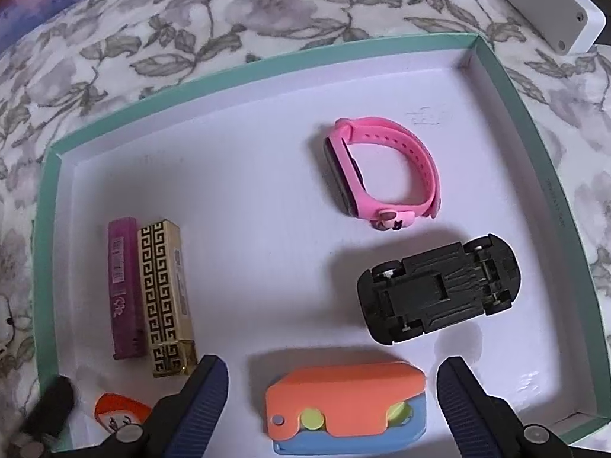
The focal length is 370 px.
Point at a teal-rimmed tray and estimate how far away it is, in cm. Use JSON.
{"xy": [542, 154], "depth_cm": 16.1}
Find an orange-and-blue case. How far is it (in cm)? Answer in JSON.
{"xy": [345, 409], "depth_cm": 14.4}
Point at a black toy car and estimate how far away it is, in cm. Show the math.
Position in the image: (438, 287)
Opposite edges: (428, 250), (451, 325)
Apparent size = √((451 − 428)² + (325 − 250)²) = 78 px
Actual size ≈ 3.4 cm
Depth = focal length × actual size / apparent size = 370 × 3.4 / 78 = 16.1 cm
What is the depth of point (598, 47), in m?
0.21
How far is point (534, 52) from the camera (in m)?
0.21
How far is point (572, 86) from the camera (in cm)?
19.9
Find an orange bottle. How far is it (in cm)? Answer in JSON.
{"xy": [118, 412], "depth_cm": 15.0}
